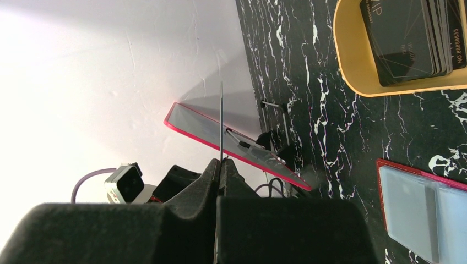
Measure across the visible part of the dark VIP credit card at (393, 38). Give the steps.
Physical span ≈ 5.1 cm
Edge pixels: (370, 43), (427, 32)
Span in pixels = √((427 − 370)² + (43 − 32)²) = 58 px
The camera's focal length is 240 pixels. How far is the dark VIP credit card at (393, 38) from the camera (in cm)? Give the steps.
Distance from the camera = focal length × physical span ÷ span in pixels = 240 × 5.1 ÷ 58 = 21.1 cm
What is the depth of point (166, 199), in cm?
33.8
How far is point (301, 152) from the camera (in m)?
0.52
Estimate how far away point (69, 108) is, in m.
0.69
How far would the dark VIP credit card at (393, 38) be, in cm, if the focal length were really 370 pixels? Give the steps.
Distance from the camera = focal length × physical span ÷ span in pixels = 370 × 5.1 ÷ 58 = 32.5 cm
